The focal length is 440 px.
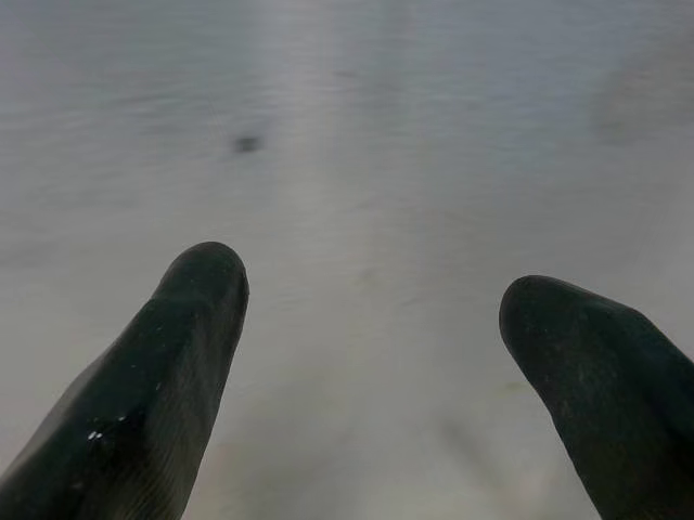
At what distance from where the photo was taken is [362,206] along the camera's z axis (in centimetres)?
17.1

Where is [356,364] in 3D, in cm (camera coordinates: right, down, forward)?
(0.3, 5.3, 21.7)

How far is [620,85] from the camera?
6.31 inches

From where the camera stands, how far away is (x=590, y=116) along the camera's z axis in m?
0.165

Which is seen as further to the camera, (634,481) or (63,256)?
(63,256)

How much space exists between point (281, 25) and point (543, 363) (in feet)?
0.377

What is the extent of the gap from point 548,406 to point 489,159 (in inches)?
4.22

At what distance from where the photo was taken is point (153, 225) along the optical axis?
0.157 meters

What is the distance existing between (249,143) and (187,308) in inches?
3.54

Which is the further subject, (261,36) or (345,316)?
(345,316)

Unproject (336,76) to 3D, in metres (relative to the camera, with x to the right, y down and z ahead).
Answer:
(-0.004, -0.058, 0.141)

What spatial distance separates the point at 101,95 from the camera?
0.130m

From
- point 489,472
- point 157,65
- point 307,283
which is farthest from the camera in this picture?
point 489,472

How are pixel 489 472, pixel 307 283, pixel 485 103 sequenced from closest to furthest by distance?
pixel 485 103 < pixel 307 283 < pixel 489 472

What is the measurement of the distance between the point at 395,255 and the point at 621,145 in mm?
100

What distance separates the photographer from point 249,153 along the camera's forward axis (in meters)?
0.150

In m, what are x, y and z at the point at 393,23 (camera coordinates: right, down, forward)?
(0.013, -0.072, 0.134)

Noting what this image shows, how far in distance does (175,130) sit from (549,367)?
126 millimetres

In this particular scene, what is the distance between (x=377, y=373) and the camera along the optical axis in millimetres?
224

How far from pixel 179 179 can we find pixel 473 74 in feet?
0.346

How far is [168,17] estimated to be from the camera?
122mm

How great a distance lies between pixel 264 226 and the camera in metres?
0.167
